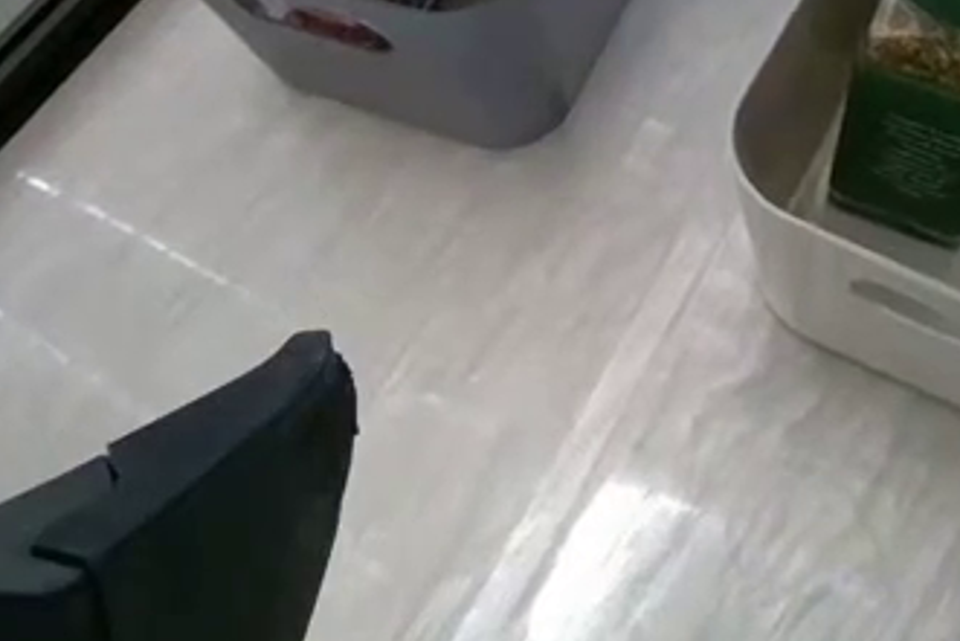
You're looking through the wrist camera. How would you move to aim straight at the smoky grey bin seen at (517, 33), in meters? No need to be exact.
Left: 0.03 m, up: 0.01 m
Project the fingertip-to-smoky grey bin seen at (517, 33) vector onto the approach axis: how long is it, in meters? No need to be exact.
Approximately 0.17 m
